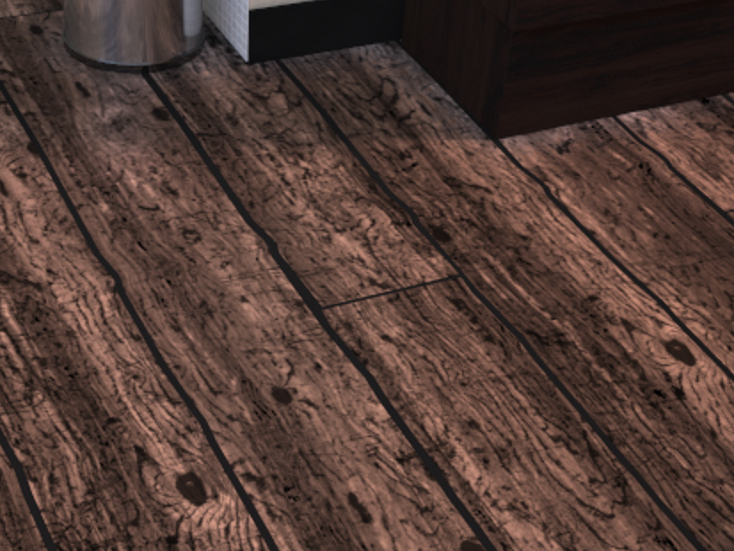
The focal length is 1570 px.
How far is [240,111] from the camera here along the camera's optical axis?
238 cm

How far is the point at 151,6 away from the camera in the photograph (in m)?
2.39

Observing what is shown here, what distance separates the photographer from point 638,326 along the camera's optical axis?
2016 millimetres

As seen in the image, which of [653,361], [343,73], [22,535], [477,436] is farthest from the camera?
[343,73]

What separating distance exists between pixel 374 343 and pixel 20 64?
2.76ft

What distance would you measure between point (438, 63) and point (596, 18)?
295 mm

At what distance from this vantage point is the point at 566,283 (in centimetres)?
208

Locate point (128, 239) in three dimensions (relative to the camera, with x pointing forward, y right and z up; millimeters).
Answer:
(2103, -314, 48)

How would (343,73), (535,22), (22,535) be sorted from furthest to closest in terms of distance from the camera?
(343,73) → (535,22) → (22,535)

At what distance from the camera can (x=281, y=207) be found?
7.16 feet

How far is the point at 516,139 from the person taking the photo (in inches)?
93.2

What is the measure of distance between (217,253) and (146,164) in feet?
0.78

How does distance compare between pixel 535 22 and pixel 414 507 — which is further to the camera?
pixel 535 22

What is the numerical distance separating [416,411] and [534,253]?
370 mm

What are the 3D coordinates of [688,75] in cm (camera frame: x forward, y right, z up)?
(245, 51, 31)

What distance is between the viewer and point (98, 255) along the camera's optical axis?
6.79ft

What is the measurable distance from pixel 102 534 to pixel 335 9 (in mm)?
1099

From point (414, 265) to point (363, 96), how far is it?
17.4 inches

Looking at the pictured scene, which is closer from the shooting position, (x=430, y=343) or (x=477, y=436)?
(x=477, y=436)

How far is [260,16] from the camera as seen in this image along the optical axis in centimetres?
245

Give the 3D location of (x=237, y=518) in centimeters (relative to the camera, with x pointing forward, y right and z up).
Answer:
(171, -14, -26)

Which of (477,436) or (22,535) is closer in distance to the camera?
(22,535)

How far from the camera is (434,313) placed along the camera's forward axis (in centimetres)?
201
